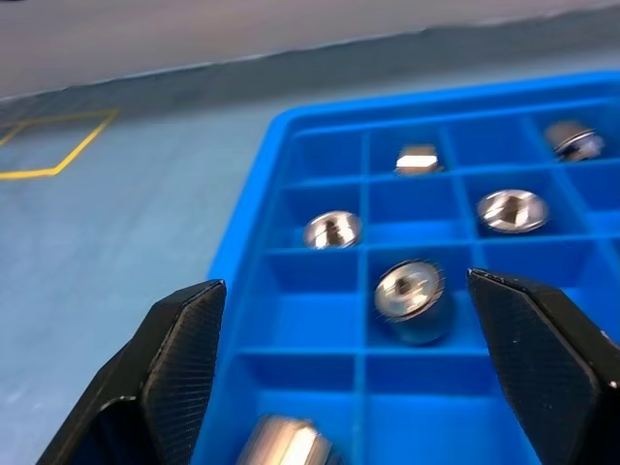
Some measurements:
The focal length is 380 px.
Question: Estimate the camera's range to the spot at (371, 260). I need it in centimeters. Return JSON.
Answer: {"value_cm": 18.1}

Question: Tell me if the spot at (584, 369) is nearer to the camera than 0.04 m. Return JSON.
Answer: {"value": false}

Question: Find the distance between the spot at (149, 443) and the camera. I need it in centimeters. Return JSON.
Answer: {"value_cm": 6.2}

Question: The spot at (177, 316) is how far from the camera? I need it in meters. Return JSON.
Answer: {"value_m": 0.075}

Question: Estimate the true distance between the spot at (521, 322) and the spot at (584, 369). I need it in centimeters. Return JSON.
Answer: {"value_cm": 1.7}

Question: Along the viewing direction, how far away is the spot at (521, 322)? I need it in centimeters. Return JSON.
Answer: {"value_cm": 7.7}

